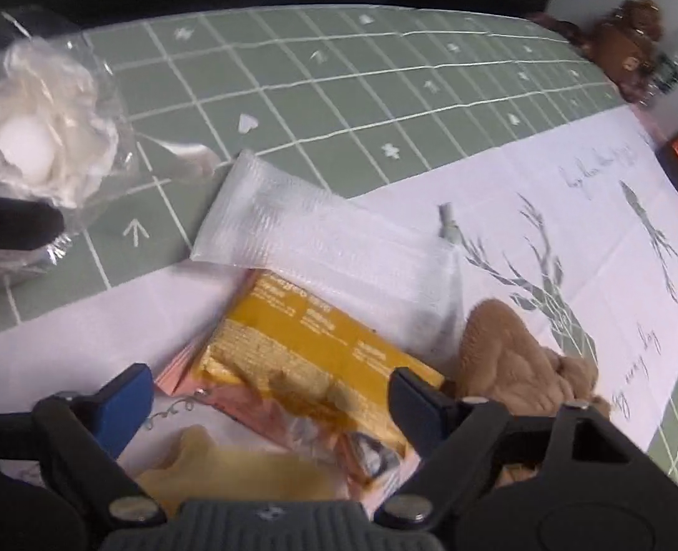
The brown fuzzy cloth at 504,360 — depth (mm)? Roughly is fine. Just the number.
223
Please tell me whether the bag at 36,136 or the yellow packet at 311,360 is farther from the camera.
yellow packet
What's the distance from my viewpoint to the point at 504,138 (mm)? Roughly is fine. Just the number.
409
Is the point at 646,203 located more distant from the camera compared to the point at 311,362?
yes
